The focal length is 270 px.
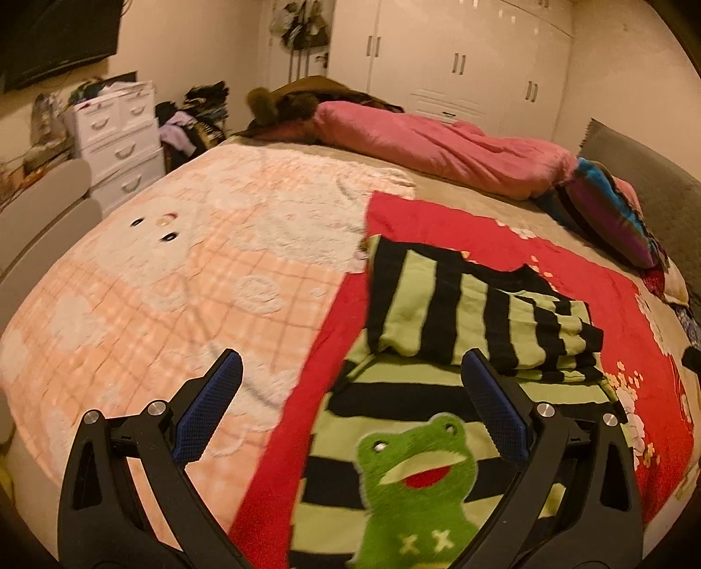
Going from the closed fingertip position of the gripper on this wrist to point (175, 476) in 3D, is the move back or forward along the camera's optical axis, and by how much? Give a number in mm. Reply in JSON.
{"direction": "back", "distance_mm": 91}

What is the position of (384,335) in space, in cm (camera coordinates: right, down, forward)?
(3.5, 5.6, 26.6)

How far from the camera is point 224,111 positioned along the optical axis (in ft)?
5.799

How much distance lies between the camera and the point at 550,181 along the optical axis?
0.713m

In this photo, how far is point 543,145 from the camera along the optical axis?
70.8 cm

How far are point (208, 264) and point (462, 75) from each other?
2712 mm

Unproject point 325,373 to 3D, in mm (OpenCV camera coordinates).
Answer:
(-24, 90, 247)

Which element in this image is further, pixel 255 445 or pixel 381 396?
pixel 381 396

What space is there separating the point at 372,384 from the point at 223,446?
0.500ft

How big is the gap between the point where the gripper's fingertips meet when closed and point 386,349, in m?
0.164

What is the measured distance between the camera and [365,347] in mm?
264

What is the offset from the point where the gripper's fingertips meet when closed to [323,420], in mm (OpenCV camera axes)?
(-23, 86, 75)

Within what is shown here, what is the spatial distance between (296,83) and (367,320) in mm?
961

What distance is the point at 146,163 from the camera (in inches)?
42.41

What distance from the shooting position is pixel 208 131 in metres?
1.486

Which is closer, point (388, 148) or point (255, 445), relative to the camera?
point (255, 445)

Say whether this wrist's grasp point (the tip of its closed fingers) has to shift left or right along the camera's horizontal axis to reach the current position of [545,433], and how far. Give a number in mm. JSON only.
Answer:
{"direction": "right", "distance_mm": 54}

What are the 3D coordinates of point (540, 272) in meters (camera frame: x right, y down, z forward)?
(0.383, -0.014, 0.446)

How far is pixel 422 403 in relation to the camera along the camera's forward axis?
229 millimetres

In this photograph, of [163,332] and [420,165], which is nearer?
[163,332]

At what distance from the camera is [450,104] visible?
206.7 cm

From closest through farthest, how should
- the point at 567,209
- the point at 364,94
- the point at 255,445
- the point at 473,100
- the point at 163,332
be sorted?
the point at 255,445, the point at 163,332, the point at 567,209, the point at 364,94, the point at 473,100

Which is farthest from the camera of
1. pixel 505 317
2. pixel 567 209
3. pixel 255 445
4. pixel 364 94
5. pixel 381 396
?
pixel 364 94

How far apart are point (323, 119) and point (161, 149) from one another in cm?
104.5

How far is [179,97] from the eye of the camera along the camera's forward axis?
4.713 feet

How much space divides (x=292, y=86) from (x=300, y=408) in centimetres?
103.7

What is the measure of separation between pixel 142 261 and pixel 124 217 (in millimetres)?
213
